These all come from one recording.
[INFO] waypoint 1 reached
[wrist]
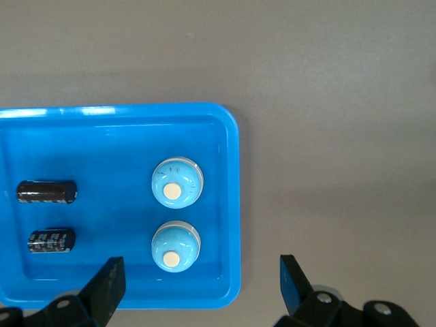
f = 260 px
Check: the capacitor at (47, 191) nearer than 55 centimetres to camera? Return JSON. {"answer": true}
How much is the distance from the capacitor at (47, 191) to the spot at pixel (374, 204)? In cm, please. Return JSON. {"answer_cm": 41.5}
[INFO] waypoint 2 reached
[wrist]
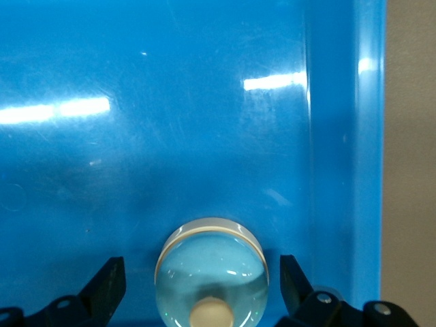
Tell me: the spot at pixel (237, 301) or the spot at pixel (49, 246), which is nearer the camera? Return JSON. {"answer": "spot at pixel (237, 301)"}
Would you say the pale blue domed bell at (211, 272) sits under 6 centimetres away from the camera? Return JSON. {"answer": false}
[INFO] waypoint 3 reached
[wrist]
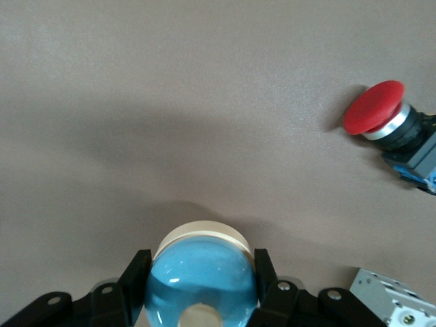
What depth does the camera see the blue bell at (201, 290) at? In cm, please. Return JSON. {"answer_cm": 11.8}
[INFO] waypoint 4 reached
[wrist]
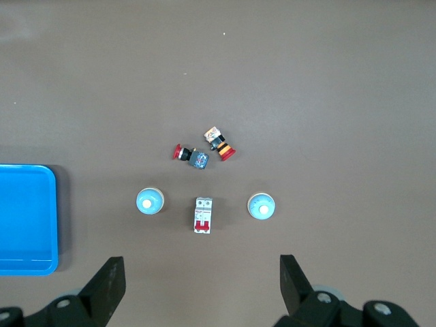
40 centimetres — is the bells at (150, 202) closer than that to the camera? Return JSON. {"answer": false}
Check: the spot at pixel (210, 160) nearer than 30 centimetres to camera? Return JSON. {"answer": false}
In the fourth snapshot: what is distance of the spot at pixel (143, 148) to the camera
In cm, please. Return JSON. {"answer_cm": 62.4}
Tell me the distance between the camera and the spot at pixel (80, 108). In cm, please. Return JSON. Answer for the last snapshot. {"answer_cm": 61.5}
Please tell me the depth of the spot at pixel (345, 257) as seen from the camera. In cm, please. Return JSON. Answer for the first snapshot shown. {"answer_cm": 35.9}
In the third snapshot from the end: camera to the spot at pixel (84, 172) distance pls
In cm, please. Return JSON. {"answer_cm": 15.0}
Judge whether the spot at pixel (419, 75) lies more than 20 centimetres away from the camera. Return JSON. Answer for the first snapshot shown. {"answer": true}
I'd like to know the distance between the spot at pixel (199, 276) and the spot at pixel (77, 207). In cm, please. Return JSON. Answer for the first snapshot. {"answer_cm": 19.1}
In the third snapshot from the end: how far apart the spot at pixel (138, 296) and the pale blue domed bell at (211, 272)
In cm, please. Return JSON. {"answer_cm": 6.6}
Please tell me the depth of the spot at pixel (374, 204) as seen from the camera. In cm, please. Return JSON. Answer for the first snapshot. {"answer_cm": 34.3}
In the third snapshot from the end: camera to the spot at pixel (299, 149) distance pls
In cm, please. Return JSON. {"answer_cm": 14.8}
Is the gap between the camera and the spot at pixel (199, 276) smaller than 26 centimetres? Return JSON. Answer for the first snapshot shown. {"answer": false}
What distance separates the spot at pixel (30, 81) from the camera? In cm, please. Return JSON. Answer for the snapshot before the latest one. {"answer_cm": 17.9}
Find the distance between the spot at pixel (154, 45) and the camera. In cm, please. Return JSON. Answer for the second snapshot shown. {"answer_cm": 14.0}
